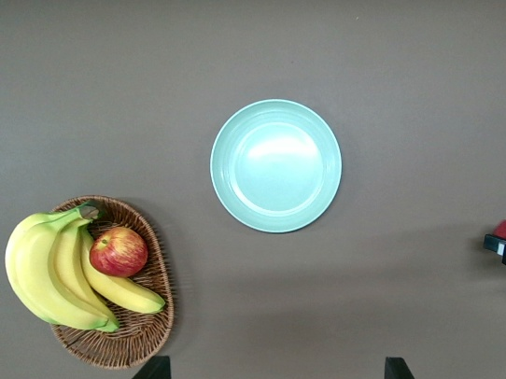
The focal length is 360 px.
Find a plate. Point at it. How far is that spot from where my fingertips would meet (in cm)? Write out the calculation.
Where the fingertips would meet: pixel (278, 364), depth ~ 16.4 cm
Plate: pixel (276, 162), depth ~ 56.2 cm
Ahead = object depth - fingertip depth = 56.2 - 16.4 = 39.8 cm
Right of the fingertips ~ -2.8 cm
Down from the fingertips ~ -16.3 cm
Distance = sqrt(ahead**2 + right**2 + down**2) = sqrt(39.8**2 + (-2.8)**2 + (-16.3)**2) = 43.1 cm
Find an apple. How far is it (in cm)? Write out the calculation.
Position in the image: (119, 251)
Edges: (118, 227), (118, 276)
Size in pixels = 276 - 227 = 49 px
True size ~ 7.2 cm
Distance = focal length * true size / size in pixels = 360 * 7.2 / 49 = 52.9 cm
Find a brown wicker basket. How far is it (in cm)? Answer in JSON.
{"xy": [123, 349], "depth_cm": 58.7}
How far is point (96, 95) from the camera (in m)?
0.562
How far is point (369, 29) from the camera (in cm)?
54.0
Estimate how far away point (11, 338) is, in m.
0.607
